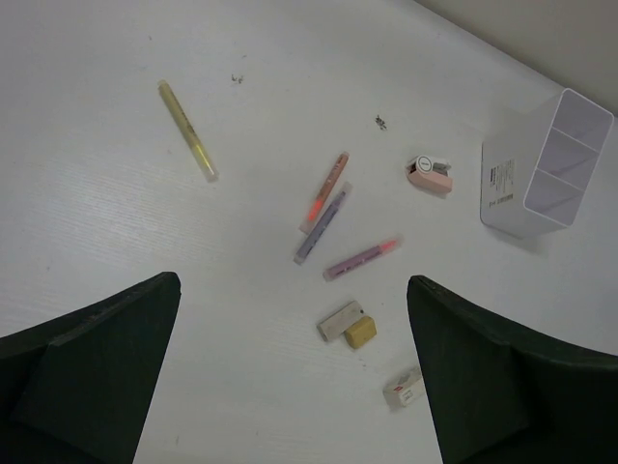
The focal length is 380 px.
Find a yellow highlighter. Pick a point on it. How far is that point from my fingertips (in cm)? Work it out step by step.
Where the fingertips would meet: at (291, 280), depth ≈ 14.9 cm
Yellow highlighter: at (207, 166), depth ≈ 39.9 cm
Ahead = object depth − fingertip depth = 39.9 − 14.9 = 25.0 cm
Right of the fingertips ≈ -9.8 cm
Down from the fingertips ≈ -9.2 cm
Distance = √(ahead² + right² + down²) = √(25.0² + (-9.8)² + (-9.2)²) = 28.4 cm
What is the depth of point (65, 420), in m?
0.08
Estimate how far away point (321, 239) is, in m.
0.43
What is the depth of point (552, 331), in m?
0.53
